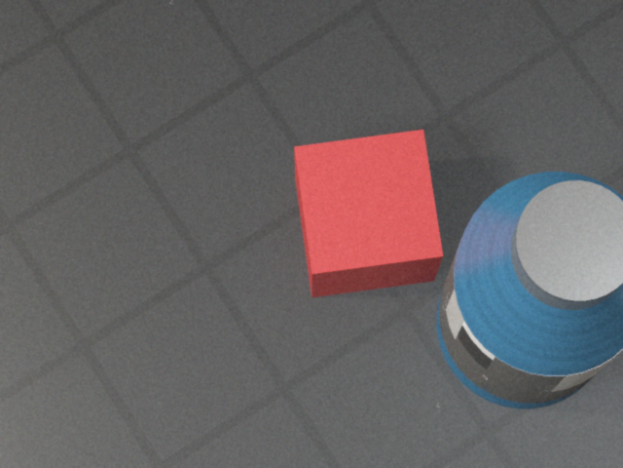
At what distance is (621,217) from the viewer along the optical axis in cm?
46.8

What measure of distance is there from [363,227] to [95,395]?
0.099 meters

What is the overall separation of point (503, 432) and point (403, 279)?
55 millimetres

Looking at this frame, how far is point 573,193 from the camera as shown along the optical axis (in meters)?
0.470

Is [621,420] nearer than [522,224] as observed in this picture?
No

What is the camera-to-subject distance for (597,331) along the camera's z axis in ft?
1.601

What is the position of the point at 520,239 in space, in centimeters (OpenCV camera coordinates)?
(5.1, 0.1, 46.7)

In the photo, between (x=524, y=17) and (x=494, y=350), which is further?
(x=524, y=17)

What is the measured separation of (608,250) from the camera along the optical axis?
1.531 feet

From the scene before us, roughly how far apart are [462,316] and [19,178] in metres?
0.159

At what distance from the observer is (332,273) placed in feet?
1.812

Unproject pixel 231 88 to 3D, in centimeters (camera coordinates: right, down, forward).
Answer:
(-2.5, -4.6, 60.0)

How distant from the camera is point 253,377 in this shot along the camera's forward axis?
58.1cm

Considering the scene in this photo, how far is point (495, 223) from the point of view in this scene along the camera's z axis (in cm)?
49.4

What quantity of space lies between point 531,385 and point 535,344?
1.58 inches

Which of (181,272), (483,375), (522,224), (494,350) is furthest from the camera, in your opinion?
(181,272)

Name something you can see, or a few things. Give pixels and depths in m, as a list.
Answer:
- bottle (535, 291): 0.471 m

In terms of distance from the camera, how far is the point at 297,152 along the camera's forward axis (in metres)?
0.556
